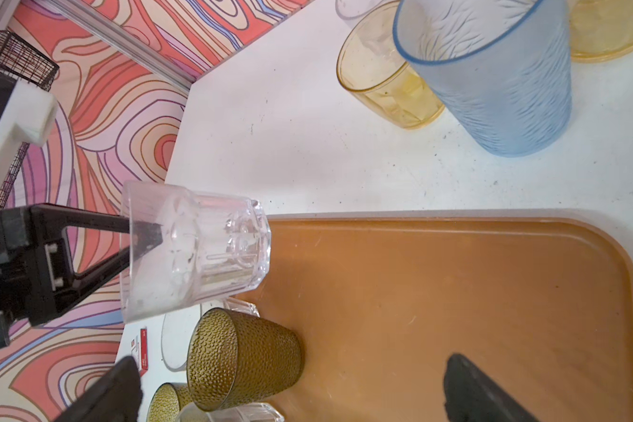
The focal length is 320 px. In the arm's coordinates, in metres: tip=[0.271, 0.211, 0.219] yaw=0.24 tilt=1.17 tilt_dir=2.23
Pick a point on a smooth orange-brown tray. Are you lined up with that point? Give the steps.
Smooth orange-brown tray: pixel (392, 293)
Going straight down, the gripper lands at: (483, 380)
Error right in the image ≈ -0.055 m
Error up in the image ≈ 0.065 m
Image right, in the arm's axes = (cos(yaw), sin(yaw)) = (cos(0.24), sin(0.24)) = (0.971, 0.238)
Image up, in the arm's axes = (-sin(yaw), cos(yaw)) = (-0.238, 0.971)
Move = error right × image right + error up × image up = -0.055 × (0.971, 0.238) + 0.065 × (-0.238, 0.971) = (-0.069, 0.050) m
New position = tip + move = (0.271, 0.211) + (-0.069, 0.050) = (0.202, 0.261) m
Length of the move = √((-0.069)² + 0.050²) = 0.085 m
Lined up (within 0.02 m)? 0.085 ≥ 0.02, so no
